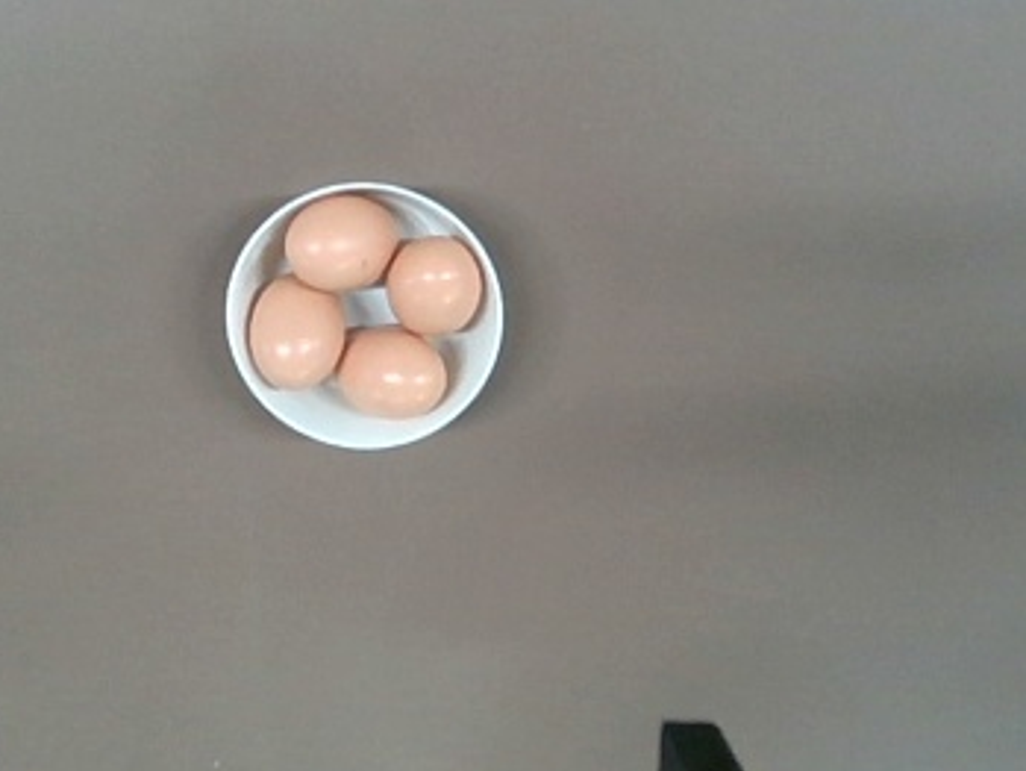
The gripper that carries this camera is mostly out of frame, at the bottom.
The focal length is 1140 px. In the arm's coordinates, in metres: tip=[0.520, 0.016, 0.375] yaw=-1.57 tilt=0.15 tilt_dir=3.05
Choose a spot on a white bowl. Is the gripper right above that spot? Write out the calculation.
White bowl: at (316, 413)
Going straight down, the gripper lands at: (387, 264)
Offset right in the image ≈ -0.033 m
Offset up in the image ≈ -0.067 m
Image right, in the arm's axes = (cos(yaw), sin(yaw)) = (cos(-1.57), sin(-1.57)) = (0.001, -1.000)
Image up, in the arm's axes = (-sin(yaw), cos(yaw)) = (1.000, 0.001)
Move = offset right × image right + offset up × image up = -0.033 × (0.001, -1.000) + (-0.067) × (1.000, 0.001) = (-0.067, 0.033) m
Target = tip + move = (0.520, 0.016) + (-0.067, 0.033) = (0.453, 0.049) m
Distance to move = √((-0.067)² + 0.033²) = 0.075 m
Lined up (within 0.02 m)? 0.075 ≥ 0.02, so no
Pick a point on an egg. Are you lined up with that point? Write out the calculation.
Egg: at (339, 239)
Going straight down, the gripper lands at: (387, 264)
Offset right in the image ≈ -0.020 m
Offset up in the image ≈ 0.013 m
Image right, in the arm's axes = (cos(yaw), sin(yaw)) = (cos(-1.57), sin(-1.57)) = (0.001, -1.000)
Image up, in the arm's axes = (-sin(yaw), cos(yaw)) = (1.000, 0.001)
Move = offset right × image right + offset up × image up = -0.020 × (0.001, -1.000) + 0.013 × (1.000, 0.001) = (0.013, 0.020) m
Target = tip + move = (0.520, 0.016) + (0.013, 0.020) = (0.533, 0.036) m
Distance to move = √(0.013² + 0.020²) = 0.024 m
Lined up (within 0.02 m)? 0.024 ≥ 0.02, so no
